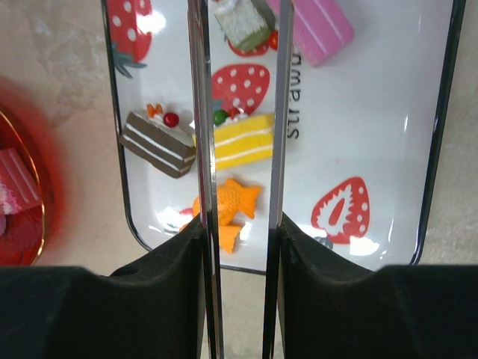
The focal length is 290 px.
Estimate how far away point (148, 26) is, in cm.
25.1
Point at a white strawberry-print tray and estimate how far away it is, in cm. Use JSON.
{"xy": [362, 123], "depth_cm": 22.1}
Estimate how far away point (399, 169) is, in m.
0.220
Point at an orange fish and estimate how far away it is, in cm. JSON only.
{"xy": [236, 198], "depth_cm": 25.4}
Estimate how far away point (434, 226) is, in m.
0.226
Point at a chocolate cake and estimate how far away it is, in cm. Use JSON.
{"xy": [165, 146], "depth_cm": 24.7}
